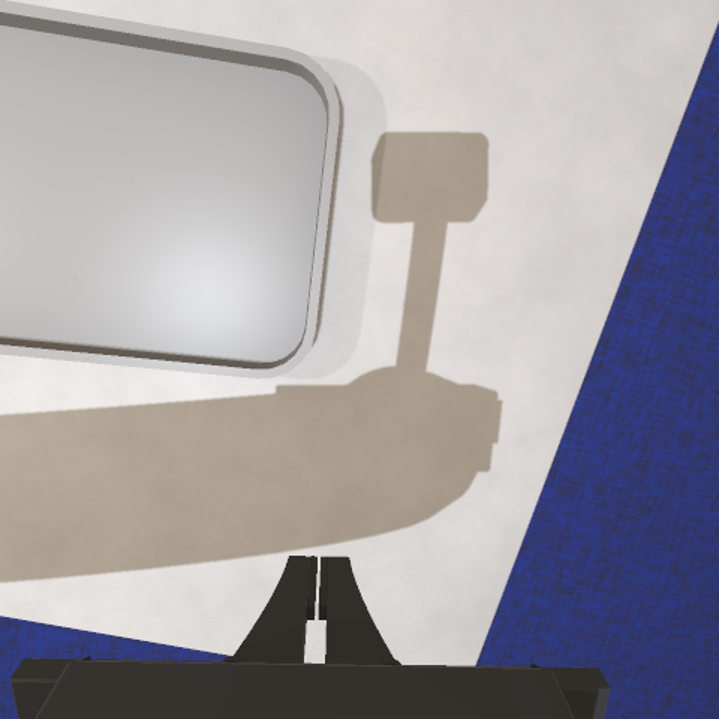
Query: With respect to the gripper, is the tray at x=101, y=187 located on the left or on the right?
Result: left
Query: With respect to the gripper, is point x=400, y=86 located on the left or on the right?
Result: right
Query: With respect to the gripper, is point x=270, y=128 located on the left or on the right?
Result: left
Query: With respect to the gripper, is point x=62, y=363 located on the left or on the right?
Result: left
Query: Up or down in the image to point at the tray?
Result: up
